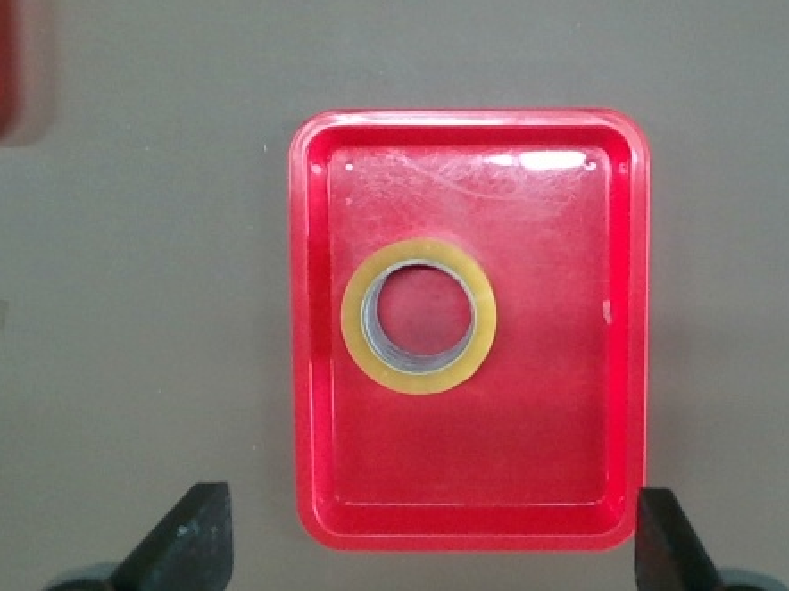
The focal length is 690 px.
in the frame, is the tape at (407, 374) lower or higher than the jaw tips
The tape at (407, 374) is higher in the frame.
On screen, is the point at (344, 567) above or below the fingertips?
The point at (344, 567) appears below the fingertips in the picture.
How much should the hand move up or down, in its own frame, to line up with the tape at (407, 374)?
The gripper's vertical error to the tape at (407, 374), expressed in its own frame, is 2.6 in down.
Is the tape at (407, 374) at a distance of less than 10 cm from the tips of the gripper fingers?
No
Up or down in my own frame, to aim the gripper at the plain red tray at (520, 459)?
In the gripper's own frame, the vertical direction toward the plain red tray at (520, 459) is down.
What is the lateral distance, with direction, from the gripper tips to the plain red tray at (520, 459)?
The left/right gap between the gripper fingers and the plain red tray at (520, 459) measures 1.6 in to the right.
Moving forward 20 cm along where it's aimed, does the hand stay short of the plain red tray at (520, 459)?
Yes
